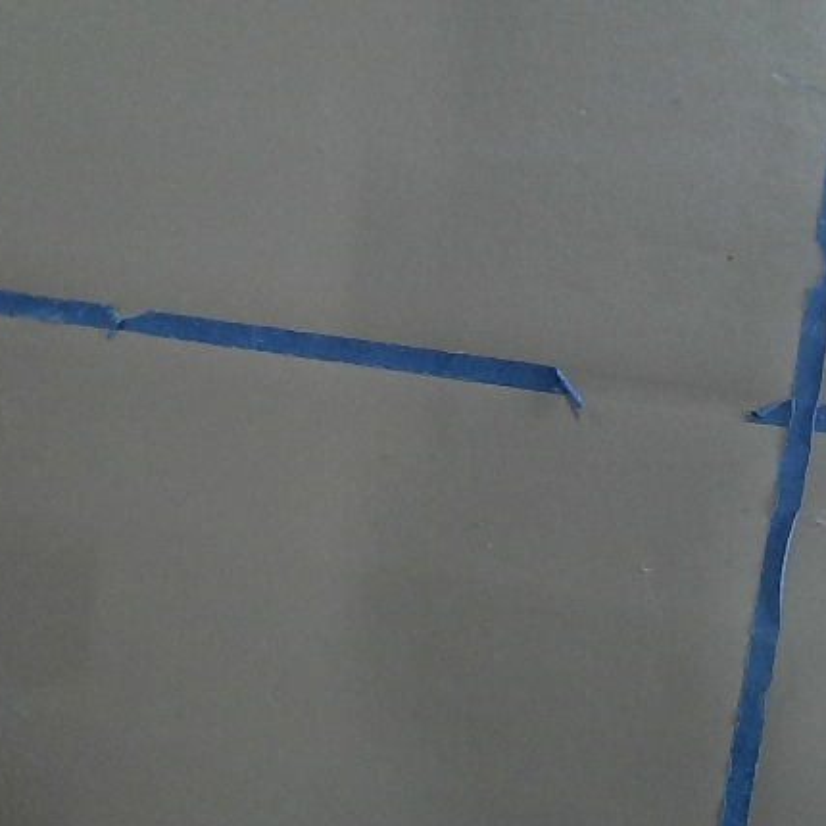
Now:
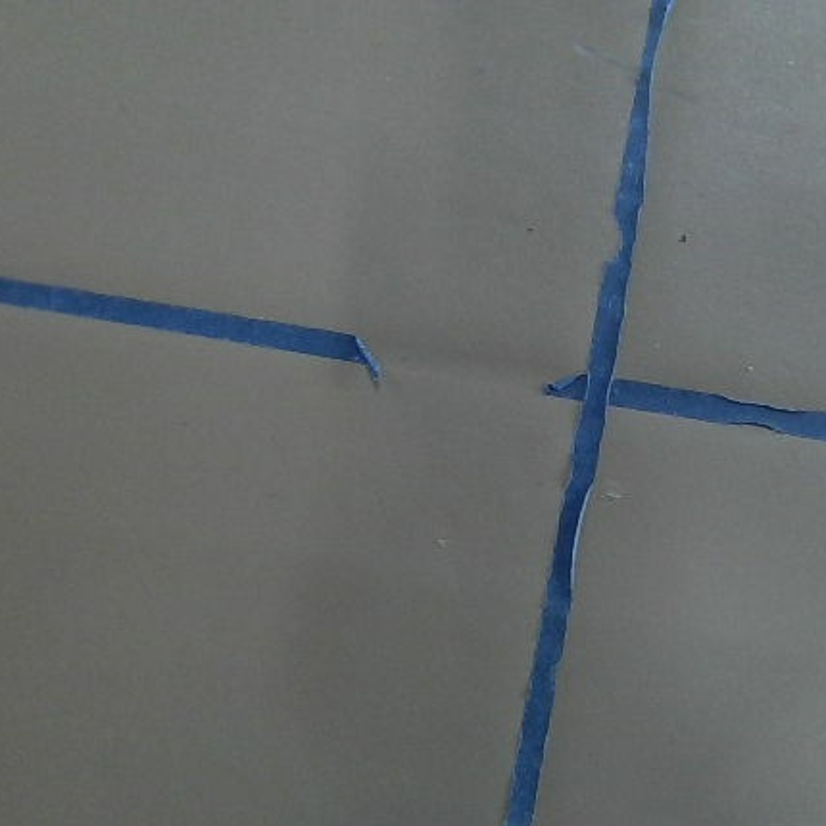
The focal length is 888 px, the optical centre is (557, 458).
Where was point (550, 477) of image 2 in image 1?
[755, 504]
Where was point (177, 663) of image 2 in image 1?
[382, 693]
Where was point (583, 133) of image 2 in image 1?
[782, 160]
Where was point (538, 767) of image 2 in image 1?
[749, 795]
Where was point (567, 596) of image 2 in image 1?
[775, 623]
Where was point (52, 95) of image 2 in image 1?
[249, 138]
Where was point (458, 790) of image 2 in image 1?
[666, 818]
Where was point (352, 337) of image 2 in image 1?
[552, 368]
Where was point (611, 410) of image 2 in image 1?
[817, 435]
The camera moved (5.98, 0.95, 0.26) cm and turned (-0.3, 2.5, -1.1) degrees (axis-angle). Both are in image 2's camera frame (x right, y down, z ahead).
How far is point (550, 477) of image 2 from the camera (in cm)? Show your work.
Match in image 1: (755, 504)
Lens distortion: small
Corrected for the turn = (755, 504) rotated by (0.3, -2.5, 1.1) degrees = (714, 502)
Disparity in x = 714 - 550 = 164 px
Pixels from centre = 714 - 557 = 157 px
Depth = (focal length × move right - pixels from centre × move ahead) / disparity = (888 × 5.98 - 157 × 0.26) / 164 = (5310.24 - 40.82) / 164 = 5269.42 / 164 = 32.1 cm
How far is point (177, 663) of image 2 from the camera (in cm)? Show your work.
Match in image 1: (382, 693)
Lens distortion: small
Corrected for the turn = (382, 693) rotated by (0.3, -2.5, 1.1) degrees = (337, 686)
Disparity in x = 337 - 177 = 160 px
Pixels from centre = 337 - 557 = -220 px
Depth = (focal length × move right - pixels from centre × move ahead) / disparity = (888 × 5.98 - (-220) × 0.26) / 160 = (5310.24 - (-57.2)) / 160 = 5367.44 / 160 = 33.5 cm
